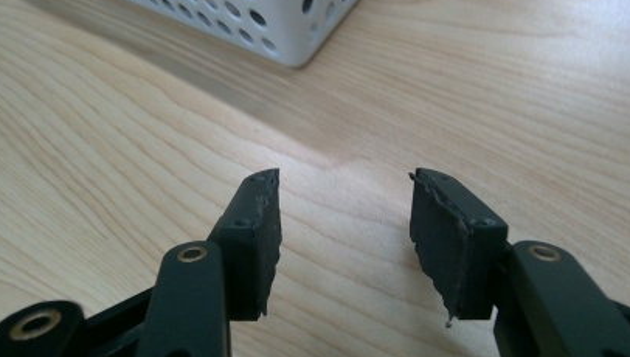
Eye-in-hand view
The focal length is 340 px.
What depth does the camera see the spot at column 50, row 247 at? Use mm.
148 mm
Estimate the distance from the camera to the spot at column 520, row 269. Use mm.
63 mm
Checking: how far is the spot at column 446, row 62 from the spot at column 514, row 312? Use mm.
117 mm
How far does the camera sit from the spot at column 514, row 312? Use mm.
65 mm
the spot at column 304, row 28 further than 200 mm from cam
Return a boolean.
false
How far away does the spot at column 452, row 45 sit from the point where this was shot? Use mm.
153 mm
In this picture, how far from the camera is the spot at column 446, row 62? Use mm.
150 mm
